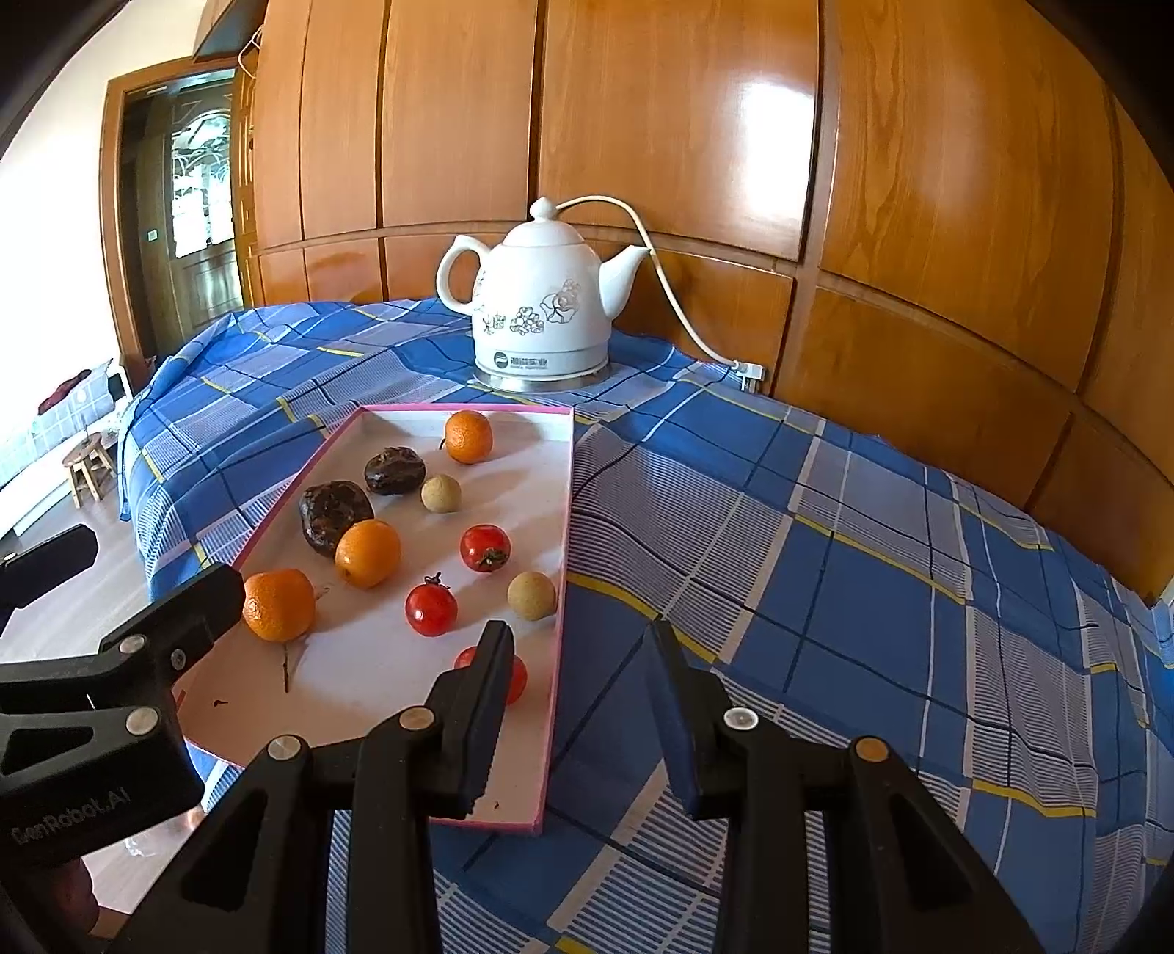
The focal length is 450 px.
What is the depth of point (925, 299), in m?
0.336
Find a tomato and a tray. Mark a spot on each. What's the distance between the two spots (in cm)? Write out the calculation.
Tomato: pixel (430, 607), depth ≈ 20.3 cm
Tray: pixel (360, 667), depth ≈ 19.3 cm
Difference in the image plane ≈ 4.7 cm
Depth difference = 20.3 − 19.3 = 1.0 cm
Straight-line distance = √(difference in the image plane² + depth difference²) = √(4.7² + 1.0²) = 4.8 cm
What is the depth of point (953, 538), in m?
0.302
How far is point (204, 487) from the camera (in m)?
0.267
